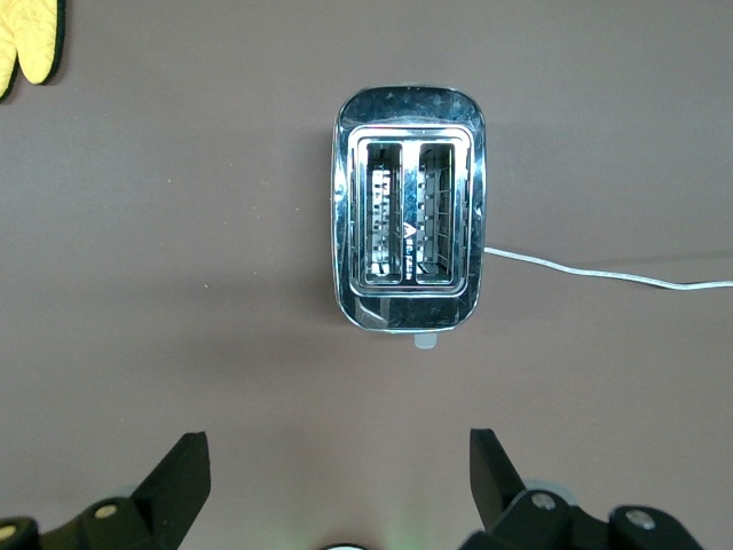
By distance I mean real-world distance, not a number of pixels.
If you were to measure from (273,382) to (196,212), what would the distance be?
0.885ft

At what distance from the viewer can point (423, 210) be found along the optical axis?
1.612ft

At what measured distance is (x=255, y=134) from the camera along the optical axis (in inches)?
23.96

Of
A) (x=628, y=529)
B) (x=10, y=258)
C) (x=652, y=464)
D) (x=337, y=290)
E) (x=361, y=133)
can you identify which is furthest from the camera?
(x=652, y=464)

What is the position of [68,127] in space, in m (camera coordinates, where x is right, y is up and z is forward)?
(-0.416, 0.206, 0.606)

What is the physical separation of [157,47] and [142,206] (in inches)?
8.48

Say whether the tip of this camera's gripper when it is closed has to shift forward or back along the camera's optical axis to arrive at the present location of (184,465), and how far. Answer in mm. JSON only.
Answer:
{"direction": "back", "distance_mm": 33}

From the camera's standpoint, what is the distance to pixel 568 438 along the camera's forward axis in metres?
0.672

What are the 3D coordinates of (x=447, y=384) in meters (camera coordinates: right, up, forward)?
(0.116, -0.160, 0.660)

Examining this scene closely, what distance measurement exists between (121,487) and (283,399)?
0.296 meters

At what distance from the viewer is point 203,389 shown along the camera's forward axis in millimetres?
662

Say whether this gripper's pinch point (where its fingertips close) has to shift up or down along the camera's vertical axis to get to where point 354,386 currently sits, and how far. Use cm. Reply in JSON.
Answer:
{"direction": "down", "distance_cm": 10.4}

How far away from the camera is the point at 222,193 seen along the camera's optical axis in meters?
0.620

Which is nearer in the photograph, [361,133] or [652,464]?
[361,133]

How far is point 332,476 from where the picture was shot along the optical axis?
0.681 metres

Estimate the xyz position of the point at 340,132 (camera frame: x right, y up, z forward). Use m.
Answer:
(-0.028, 0.141, 0.434)

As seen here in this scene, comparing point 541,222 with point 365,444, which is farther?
point 365,444

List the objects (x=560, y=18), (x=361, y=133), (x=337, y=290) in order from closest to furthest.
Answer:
(x=361, y=133)
(x=337, y=290)
(x=560, y=18)

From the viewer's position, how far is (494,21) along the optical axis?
0.586 metres

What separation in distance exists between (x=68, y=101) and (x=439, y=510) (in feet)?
2.642

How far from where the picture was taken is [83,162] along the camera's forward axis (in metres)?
0.613

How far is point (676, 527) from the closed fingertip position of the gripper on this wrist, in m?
0.104

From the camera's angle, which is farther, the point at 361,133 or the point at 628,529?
the point at 361,133

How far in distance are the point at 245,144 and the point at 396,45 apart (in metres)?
0.245

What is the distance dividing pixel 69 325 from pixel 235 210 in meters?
0.304

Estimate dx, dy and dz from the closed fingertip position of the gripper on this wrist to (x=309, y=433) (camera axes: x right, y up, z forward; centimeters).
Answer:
(-8.0, -17.8, 50.8)

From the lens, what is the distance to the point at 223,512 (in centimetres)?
69.0
